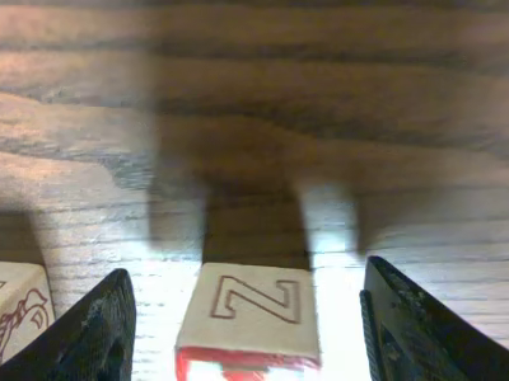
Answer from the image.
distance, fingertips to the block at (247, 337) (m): 0.011
